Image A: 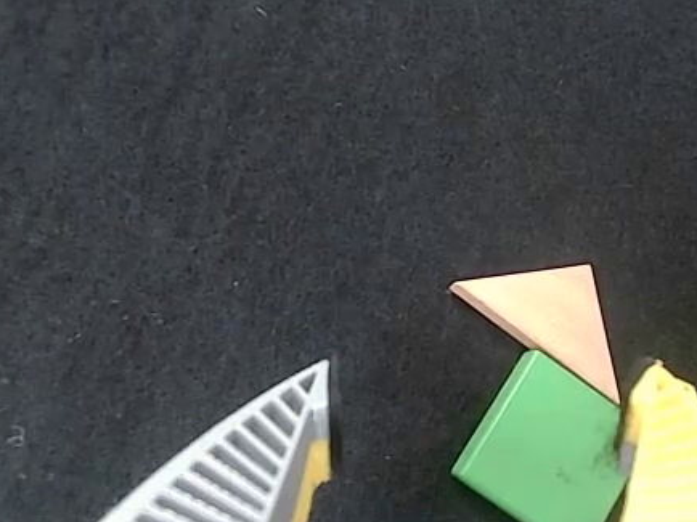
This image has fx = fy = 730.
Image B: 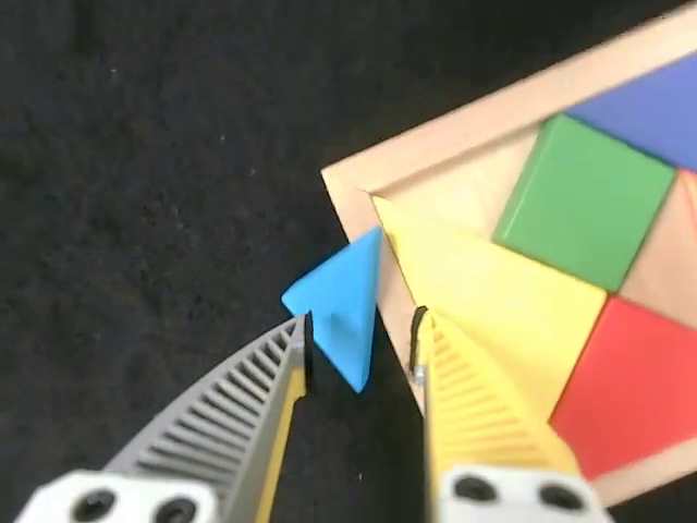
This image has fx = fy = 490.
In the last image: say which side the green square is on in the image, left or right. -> Right.
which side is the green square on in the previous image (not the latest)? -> Right.
